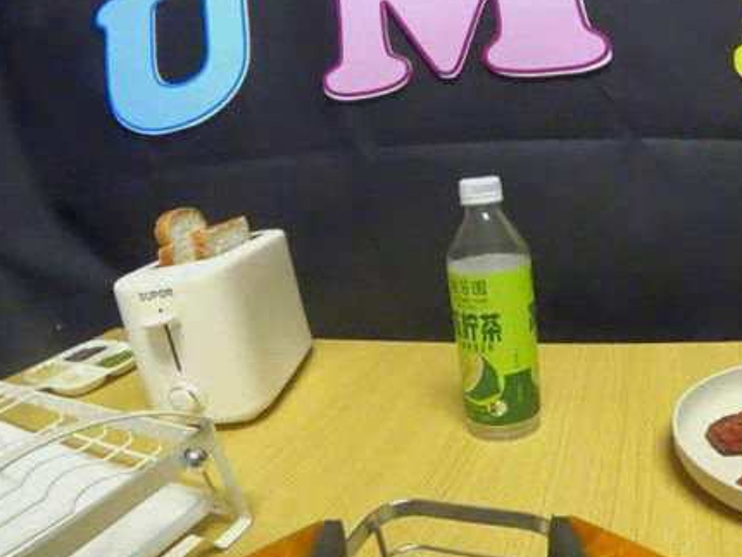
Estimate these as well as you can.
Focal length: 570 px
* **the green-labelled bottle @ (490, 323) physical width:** 5.8 cm
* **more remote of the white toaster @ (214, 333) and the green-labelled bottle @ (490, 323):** the white toaster
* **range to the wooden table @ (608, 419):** 42.7 cm
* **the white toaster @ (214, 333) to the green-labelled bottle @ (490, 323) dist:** 23.9 cm
